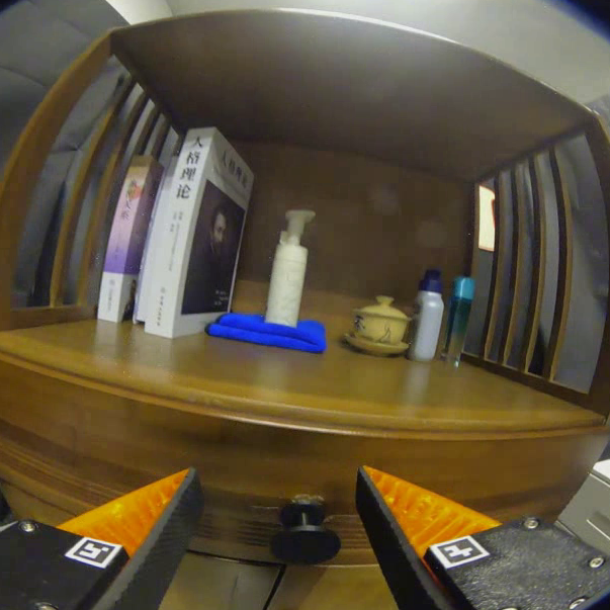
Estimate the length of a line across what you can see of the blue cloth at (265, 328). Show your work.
True size ≈ 13.0 cm
Edge pixels: (215, 321), (326, 338)
Size in pixels = √((326 - 215)² + (338 - 321)²) = 112 px
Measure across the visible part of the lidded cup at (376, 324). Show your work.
True size ≈ 7.1 cm
Edge pixels: (353, 323), (408, 327)
Size in pixels = √((408 - 353)² + (327 - 323)²) = 55 px
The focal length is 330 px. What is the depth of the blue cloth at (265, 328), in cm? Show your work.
Distance from the camera = focal length × true size / size in pixels = 330 × 13.0 / 112 = 38.3 cm
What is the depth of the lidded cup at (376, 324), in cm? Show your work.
Distance from the camera = focal length × true size / size in pixels = 330 × 7.1 / 55 = 42.6 cm
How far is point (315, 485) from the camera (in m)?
0.175
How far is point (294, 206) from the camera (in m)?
0.500
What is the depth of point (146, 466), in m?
0.176
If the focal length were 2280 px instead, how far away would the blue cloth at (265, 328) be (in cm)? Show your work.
Distance from the camera = focal length × true size / size in pixels = 2280 × 13.0 / 112 = 264.6 cm
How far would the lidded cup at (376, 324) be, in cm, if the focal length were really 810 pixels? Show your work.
Distance from the camera = focal length × true size / size in pixels = 810 × 7.1 / 55 = 104.6 cm
